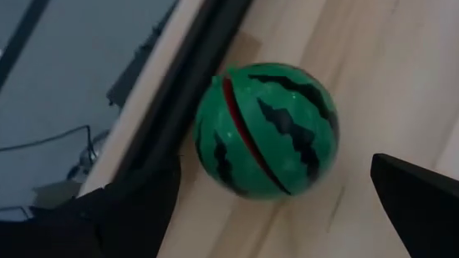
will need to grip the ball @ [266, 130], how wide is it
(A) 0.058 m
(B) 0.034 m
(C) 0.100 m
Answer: (A)
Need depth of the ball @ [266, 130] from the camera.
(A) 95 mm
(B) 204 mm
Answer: (A)
